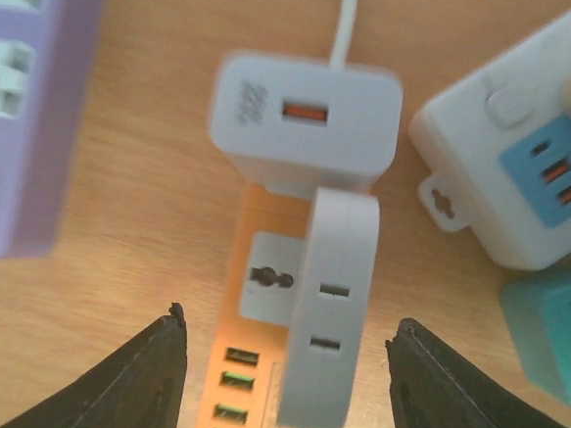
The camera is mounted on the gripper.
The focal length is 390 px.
depth to the spot at (450, 105): 0.149 m.
d(the spot at (286, 82), the spot at (9, 328)): 0.184 m.
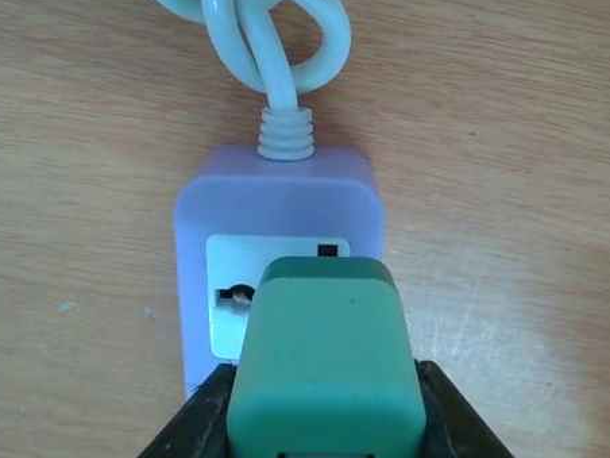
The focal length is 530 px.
depth to the spot at (397, 214): 0.151 m.
d(the spot at (397, 214), the spot at (319, 285)): 0.061 m.
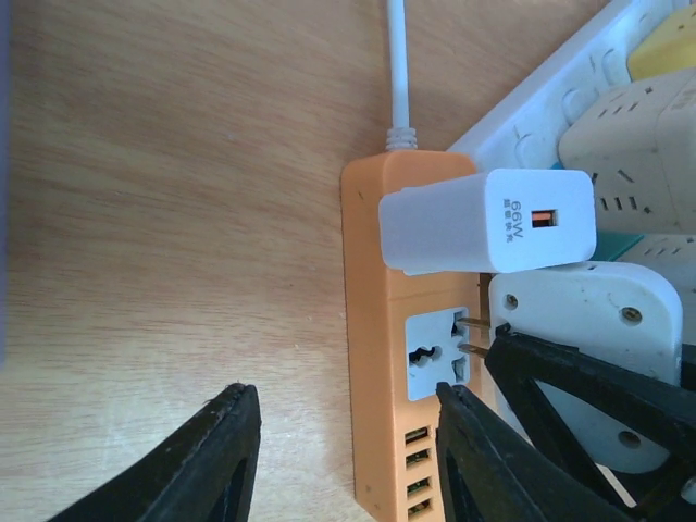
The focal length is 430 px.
depth to the spot at (230, 188): 0.158 m.
d(the spot at (356, 474), the spot at (533, 159)): 0.164 m.
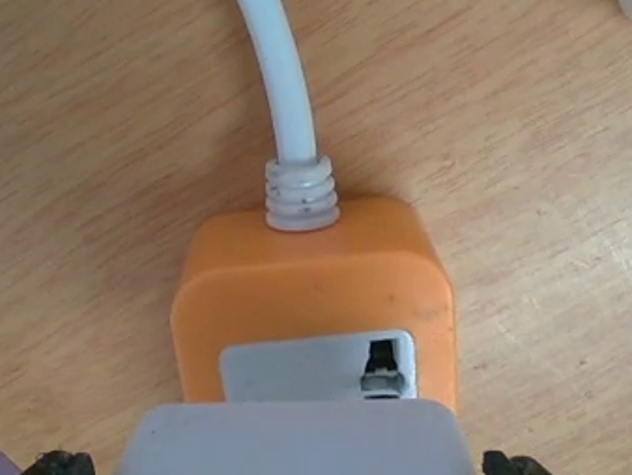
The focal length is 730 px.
depth to the spot at (193, 57): 0.139 m.
d(the spot at (395, 440), the spot at (505, 300)): 0.069 m.
